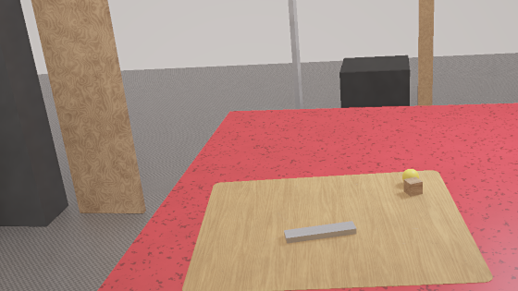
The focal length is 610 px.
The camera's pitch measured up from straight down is 69°.
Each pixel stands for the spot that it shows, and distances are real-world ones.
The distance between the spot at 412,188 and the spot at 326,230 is 7.7 in.
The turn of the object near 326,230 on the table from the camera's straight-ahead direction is 85°.
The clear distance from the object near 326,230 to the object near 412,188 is 5.6 in.
